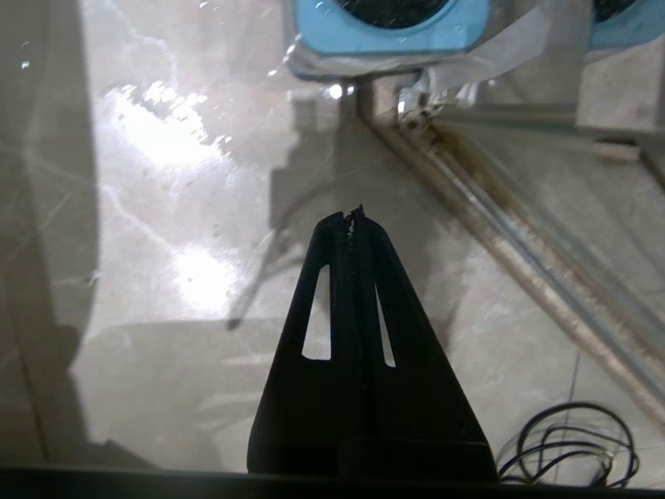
**How far is the point at [50, 228] from where the picture was taken, in inches?**
About 15.2 inches

**What's the camera's distance to the point at [274, 290], in inches?**
About 17.5 inches

**Would the point at [474, 78] be farther from the viewpoint than the point at [73, 427]? True or false?**
False

**How much distance separates the camera from the point at [335, 165], in inches?**
About 16.5 inches

**How much distance separates the camera from the point at [162, 423], in inches?**
About 18.0 inches

**Estimate the distance between the camera and the point at [393, 148]. Use inches.**
About 16.3 inches

